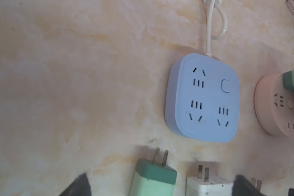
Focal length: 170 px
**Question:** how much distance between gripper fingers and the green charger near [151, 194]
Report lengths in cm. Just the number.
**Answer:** 9.6

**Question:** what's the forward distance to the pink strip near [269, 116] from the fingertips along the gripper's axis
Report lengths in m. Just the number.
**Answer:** 0.156

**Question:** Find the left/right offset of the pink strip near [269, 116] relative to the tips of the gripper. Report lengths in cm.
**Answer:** 17.4 to the right

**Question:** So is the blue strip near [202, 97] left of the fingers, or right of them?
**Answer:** right

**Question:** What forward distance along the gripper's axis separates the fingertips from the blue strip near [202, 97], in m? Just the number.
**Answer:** 0.121

